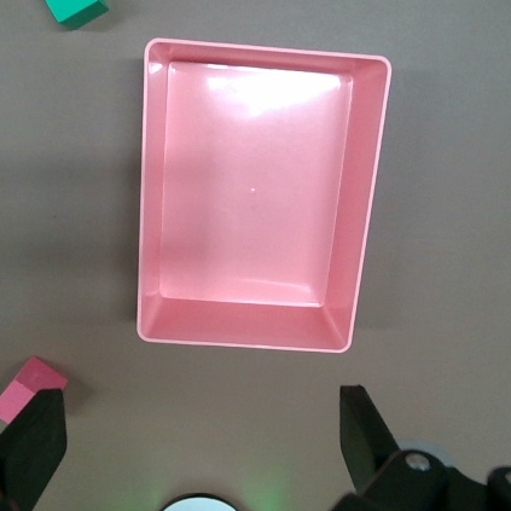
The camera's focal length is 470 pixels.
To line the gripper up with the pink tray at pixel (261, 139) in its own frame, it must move 11.3 cm up.
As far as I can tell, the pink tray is 56.7 cm from the camera.
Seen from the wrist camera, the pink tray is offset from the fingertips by 4.8 cm to the right.
